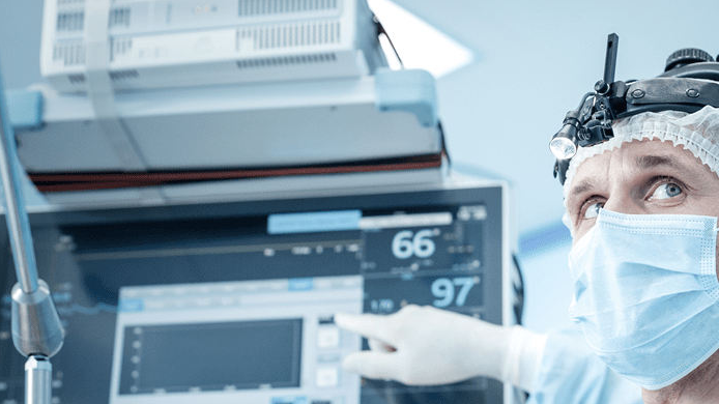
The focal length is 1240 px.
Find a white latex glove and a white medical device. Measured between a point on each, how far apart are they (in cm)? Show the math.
White latex glove: at (426, 345), depth ≈ 120.1 cm
White medical device: at (217, 78), depth ≈ 125.0 cm
Offset in the image plane ≈ 33.7 cm
Depth offset = 125.0 - 120.1 = 4.9 cm
Distance = √(offset in the image plane² + depth offset²) = √(33.7² + 4.9²) = 34.1 cm
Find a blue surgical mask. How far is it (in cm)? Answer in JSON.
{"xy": [655, 294], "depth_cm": 105.9}
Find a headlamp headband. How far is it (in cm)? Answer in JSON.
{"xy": [669, 95], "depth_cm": 108.7}
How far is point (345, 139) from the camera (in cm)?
129.1
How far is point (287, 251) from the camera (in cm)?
130.9
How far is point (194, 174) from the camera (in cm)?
134.9
